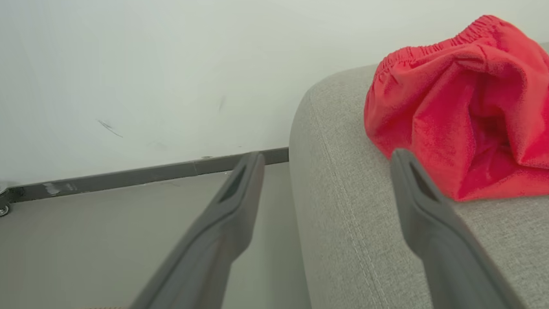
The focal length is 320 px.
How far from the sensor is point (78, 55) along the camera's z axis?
737 millimetres

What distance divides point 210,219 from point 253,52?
2.316 ft

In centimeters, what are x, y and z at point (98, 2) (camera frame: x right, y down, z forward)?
(-34.2, -29.8, 68.1)

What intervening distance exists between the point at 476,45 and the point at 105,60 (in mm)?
751

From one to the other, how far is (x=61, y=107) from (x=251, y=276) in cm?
59.2

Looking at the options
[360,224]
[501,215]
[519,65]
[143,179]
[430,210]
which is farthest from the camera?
[143,179]

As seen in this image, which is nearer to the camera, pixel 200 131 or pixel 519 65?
pixel 519 65

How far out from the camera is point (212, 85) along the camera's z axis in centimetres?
78.7

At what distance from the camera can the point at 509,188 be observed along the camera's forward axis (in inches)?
8.23

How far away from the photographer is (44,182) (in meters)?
0.916

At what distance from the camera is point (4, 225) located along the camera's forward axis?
863 mm

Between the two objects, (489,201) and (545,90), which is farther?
(489,201)

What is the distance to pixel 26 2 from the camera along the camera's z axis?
0.677 m

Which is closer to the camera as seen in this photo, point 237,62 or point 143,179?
point 237,62

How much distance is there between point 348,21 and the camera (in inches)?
28.02

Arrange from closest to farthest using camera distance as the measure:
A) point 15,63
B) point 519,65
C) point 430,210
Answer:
point 430,210, point 519,65, point 15,63

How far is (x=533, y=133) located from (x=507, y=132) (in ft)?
0.049

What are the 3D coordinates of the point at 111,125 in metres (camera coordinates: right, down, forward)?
(-0.395, -0.070, 0.834)

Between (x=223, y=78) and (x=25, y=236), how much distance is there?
0.617 meters

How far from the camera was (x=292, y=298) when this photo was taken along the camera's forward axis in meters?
0.591

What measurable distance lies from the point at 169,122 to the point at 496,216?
2.496 feet

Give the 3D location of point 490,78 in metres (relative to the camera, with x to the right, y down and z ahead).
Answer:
(0.140, -0.050, 0.196)

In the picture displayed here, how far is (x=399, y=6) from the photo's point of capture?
69.4 cm
